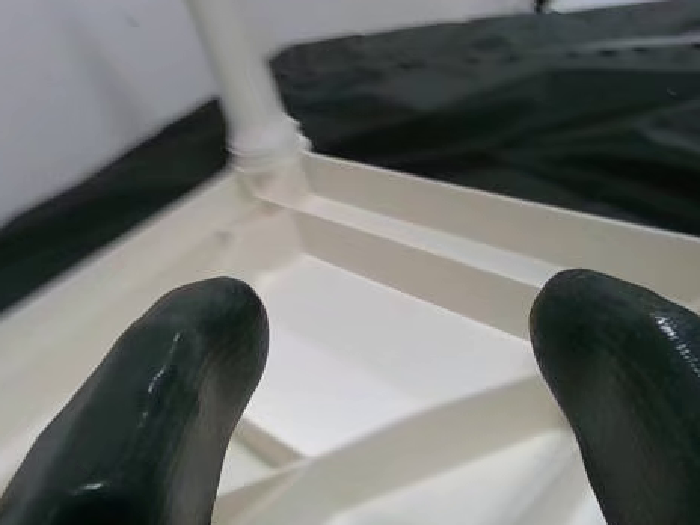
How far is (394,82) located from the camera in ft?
1.607

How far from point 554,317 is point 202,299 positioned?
0.052 meters

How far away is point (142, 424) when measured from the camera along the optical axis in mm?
62

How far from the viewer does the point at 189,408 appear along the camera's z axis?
0.067 m

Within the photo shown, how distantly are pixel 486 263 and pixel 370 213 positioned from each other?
9.1 cm

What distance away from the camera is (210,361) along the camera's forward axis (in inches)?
3.04

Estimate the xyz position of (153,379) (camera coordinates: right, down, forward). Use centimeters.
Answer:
(-2.1, 1.3, 6.6)

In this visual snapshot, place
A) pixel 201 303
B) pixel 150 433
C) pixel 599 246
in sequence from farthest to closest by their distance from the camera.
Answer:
1. pixel 599 246
2. pixel 201 303
3. pixel 150 433

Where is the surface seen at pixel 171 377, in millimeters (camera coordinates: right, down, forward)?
(-20, 13, 67)

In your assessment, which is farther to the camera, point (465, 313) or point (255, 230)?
point (255, 230)

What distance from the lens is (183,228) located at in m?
0.356

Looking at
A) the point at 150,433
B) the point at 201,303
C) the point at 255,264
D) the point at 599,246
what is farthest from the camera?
the point at 255,264

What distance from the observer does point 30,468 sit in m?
0.060

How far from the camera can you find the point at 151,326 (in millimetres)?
78

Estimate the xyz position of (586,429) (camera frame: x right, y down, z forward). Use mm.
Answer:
(33, 23, 85)

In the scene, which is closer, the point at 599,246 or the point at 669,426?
the point at 669,426

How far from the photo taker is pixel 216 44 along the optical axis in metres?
0.363

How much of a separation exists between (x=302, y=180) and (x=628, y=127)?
0.614 ft

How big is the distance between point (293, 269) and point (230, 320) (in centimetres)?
24.6

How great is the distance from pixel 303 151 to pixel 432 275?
142mm

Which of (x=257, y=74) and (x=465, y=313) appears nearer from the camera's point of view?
(x=465, y=313)

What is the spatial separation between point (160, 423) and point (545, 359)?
0.204 feet

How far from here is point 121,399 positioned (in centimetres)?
6.4
